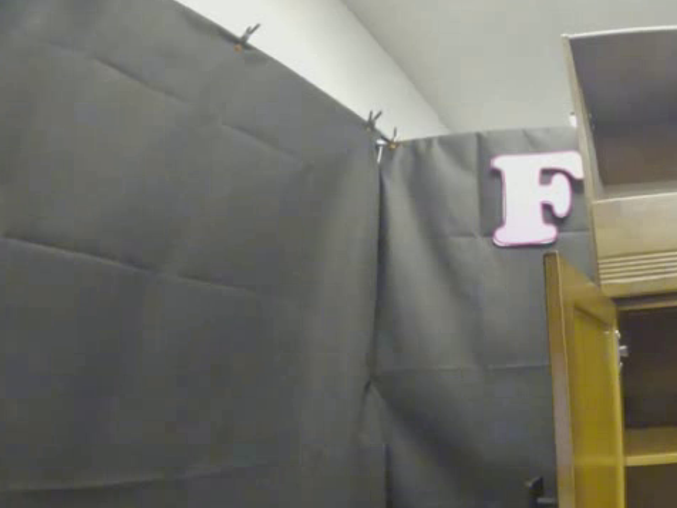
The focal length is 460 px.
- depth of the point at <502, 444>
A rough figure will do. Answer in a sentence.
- Looking through the camera, the point at <502, 444> is about 47 centimetres away.
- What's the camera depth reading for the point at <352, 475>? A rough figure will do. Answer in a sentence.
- The estimated depth of the point at <352, 475> from the camera is 47 centimetres.
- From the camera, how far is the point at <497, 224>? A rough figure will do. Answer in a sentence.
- The camera is separated from the point at <497, 224> by 59 centimetres.
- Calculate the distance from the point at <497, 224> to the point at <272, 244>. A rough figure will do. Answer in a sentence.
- As the crow flies, the point at <497, 224> to the point at <272, 244> is 30 centimetres.
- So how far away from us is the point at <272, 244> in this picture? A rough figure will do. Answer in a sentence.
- The point at <272, 244> has a depth from the camera of 52 centimetres.
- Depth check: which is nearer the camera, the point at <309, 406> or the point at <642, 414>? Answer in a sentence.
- Of the point at <309, 406> and the point at <642, 414>, the lower depth value goes to the point at <642, 414>.
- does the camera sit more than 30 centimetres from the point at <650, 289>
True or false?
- False.
